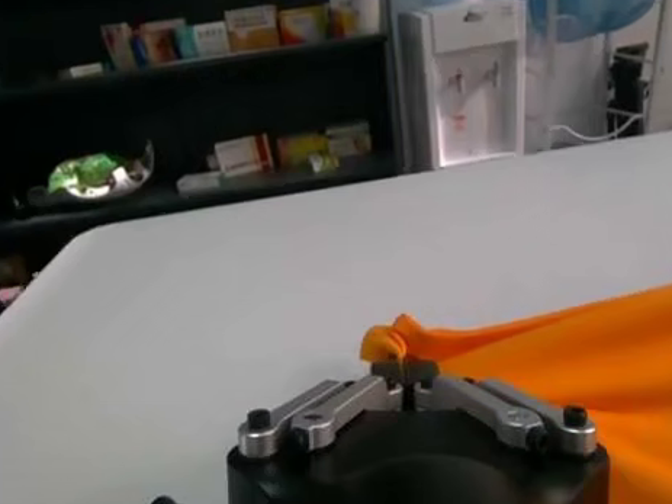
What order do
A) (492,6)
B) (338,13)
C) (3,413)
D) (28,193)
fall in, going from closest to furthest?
(3,413) < (492,6) < (338,13) < (28,193)

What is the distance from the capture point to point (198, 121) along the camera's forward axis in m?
1.655

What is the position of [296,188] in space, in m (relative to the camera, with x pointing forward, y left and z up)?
(1.540, 0.121, 0.202)

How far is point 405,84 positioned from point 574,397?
1311 millimetres

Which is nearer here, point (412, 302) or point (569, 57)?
point (412, 302)

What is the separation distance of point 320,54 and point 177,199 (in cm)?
64.7

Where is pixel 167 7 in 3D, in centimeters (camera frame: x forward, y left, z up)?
(150.3, 51.0, 74.2)

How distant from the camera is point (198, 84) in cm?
160.0

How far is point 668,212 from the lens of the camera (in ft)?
1.090

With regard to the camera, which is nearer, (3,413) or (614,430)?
(614,430)

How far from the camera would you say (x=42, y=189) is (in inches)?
60.21

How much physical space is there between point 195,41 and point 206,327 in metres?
1.389

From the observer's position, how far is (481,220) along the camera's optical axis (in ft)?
1.217

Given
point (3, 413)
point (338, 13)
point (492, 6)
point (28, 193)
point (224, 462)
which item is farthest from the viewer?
point (28, 193)

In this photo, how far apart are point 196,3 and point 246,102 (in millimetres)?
316

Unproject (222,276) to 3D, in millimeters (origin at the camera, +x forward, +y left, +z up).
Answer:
(365, 84, -18)

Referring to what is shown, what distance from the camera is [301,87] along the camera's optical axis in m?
1.612

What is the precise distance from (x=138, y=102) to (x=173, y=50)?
222 millimetres

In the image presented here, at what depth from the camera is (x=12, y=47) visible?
1545 mm

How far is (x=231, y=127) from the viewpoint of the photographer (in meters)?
1.665

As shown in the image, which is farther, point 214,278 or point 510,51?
point 510,51

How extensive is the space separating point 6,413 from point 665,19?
1673 mm

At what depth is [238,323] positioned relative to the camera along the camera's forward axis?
309mm
